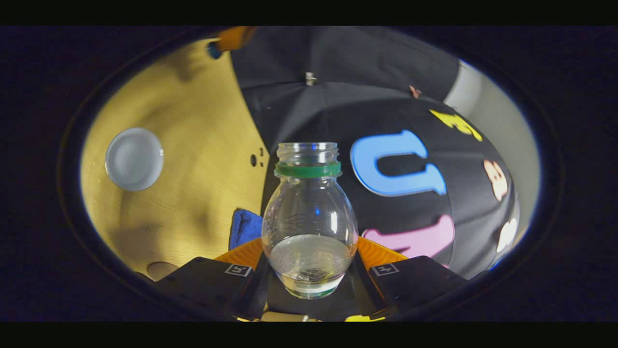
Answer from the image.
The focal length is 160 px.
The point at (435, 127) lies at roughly 453 mm from the camera.
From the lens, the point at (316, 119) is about 713 mm away.
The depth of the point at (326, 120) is 698 mm.
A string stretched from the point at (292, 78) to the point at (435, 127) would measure 639 mm.
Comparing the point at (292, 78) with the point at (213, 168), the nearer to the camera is the point at (213, 168).
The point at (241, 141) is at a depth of 396 mm.
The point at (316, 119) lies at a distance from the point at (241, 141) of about 444 mm.
